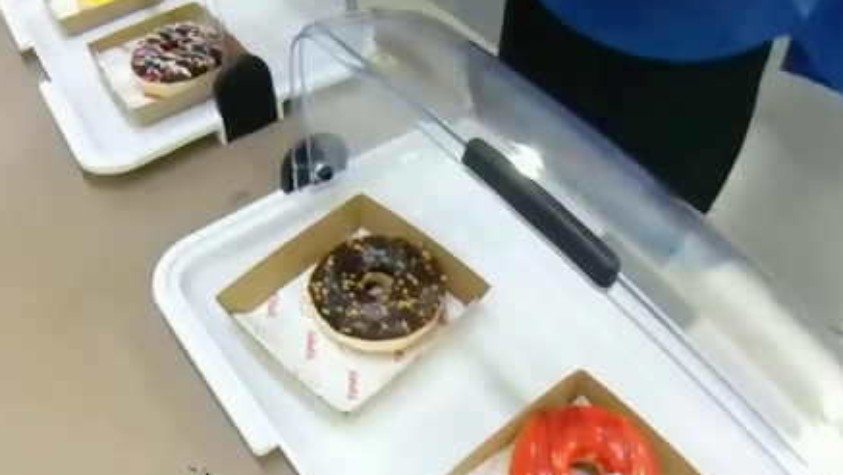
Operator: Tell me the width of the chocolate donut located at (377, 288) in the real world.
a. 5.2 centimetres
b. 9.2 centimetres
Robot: b
